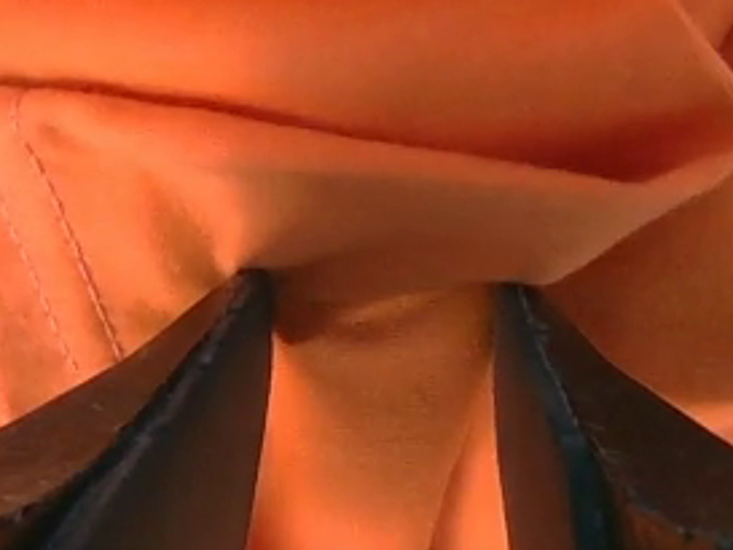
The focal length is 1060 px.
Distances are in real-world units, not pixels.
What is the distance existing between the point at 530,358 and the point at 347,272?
1.53 inches

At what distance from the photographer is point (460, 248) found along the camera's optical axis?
13.7 centimetres

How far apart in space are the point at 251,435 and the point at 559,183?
0.049 m

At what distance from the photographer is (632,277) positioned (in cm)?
14.2

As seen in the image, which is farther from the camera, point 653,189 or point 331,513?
point 331,513

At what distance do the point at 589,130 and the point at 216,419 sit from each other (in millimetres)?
57

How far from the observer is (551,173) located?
0.130 metres

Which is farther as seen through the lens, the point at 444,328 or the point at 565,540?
the point at 444,328

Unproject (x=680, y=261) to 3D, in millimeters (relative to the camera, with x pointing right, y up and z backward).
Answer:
(42, 2, -140)

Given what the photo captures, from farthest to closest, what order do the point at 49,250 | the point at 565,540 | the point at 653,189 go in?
1. the point at 49,250
2. the point at 653,189
3. the point at 565,540

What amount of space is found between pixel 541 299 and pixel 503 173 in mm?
16

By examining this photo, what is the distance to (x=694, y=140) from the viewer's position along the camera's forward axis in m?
0.128

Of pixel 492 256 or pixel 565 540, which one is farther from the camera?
pixel 492 256

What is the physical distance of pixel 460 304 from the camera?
0.145 metres

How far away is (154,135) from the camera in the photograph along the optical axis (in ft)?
0.448

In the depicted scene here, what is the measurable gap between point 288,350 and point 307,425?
11mm

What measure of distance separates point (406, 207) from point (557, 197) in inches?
0.74

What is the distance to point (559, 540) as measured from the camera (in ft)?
0.267

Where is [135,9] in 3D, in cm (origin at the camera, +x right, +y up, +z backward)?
(-2.9, 3.4, -13.3)

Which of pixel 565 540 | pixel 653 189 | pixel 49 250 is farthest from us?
pixel 49 250

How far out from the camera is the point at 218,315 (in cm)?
12.6

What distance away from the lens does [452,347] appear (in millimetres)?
147

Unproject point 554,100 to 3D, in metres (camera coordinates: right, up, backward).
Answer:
(0.023, 0.021, -0.127)
